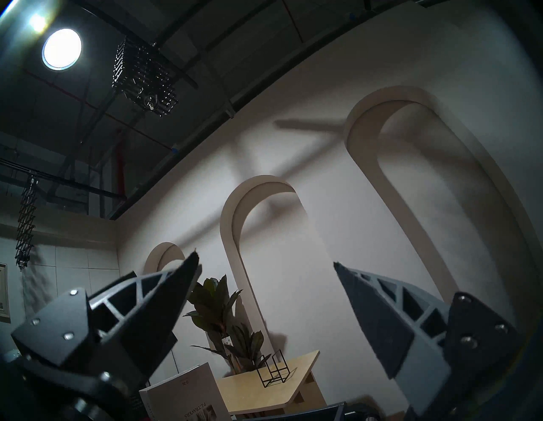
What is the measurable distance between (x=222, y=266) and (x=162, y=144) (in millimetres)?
3487

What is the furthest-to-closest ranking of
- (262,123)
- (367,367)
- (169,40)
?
(169,40) → (262,123) → (367,367)

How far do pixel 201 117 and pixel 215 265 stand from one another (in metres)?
3.211

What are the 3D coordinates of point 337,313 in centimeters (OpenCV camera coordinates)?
(50.6, 75.5, 145.8)

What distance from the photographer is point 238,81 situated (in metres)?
3.591

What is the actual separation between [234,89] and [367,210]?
11.468ft

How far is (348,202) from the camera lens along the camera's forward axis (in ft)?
4.674

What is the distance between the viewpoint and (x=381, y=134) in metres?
1.596

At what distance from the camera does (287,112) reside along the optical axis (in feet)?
6.026

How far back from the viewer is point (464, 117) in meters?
1.147

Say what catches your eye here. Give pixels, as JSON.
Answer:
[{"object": "black wire rack", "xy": [274, 369]}]

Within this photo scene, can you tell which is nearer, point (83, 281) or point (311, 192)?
point (311, 192)

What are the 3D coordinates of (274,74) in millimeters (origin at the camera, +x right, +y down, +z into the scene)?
(64, -1404, 2016)

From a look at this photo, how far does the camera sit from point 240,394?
955 mm

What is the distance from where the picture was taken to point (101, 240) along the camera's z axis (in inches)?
96.42

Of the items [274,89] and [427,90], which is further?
[274,89]

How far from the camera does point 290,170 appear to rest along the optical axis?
1.692 metres

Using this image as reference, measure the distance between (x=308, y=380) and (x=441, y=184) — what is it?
153.4 cm
